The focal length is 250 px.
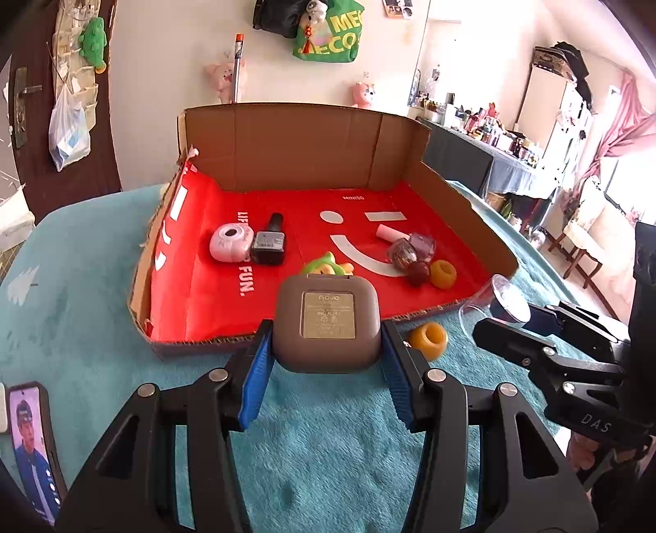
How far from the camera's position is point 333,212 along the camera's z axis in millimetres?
356

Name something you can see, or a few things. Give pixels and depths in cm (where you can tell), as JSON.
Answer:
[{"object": "red-lined cardboard box", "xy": [204, 340]}, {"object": "pink round case", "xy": [230, 243], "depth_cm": 24.1}, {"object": "dark nail-polish bottle", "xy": [269, 245], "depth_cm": 25.1}, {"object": "brown square case", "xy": [326, 322], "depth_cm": 10.8}, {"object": "phone", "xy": [32, 442]}]

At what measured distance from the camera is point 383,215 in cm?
37.4

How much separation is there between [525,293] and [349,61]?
1279 mm

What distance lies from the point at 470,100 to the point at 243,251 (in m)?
2.08

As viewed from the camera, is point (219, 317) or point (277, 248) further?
point (277, 248)

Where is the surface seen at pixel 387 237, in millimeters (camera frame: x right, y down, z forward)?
(79, -31, 315)

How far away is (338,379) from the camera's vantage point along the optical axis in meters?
0.18

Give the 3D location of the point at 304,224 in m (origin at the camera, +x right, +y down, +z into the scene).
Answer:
(-0.027, -0.049, 0.321)

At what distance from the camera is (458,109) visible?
1.35 meters

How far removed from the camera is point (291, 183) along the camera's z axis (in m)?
0.38

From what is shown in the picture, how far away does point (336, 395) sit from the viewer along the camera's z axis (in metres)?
0.17

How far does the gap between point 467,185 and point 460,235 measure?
1.09m

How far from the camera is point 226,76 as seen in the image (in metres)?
0.88

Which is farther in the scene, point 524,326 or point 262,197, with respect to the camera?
point 262,197

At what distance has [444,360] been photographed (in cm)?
20.7

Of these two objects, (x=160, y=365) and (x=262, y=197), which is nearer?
(x=160, y=365)

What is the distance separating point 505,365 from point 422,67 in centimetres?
172.3
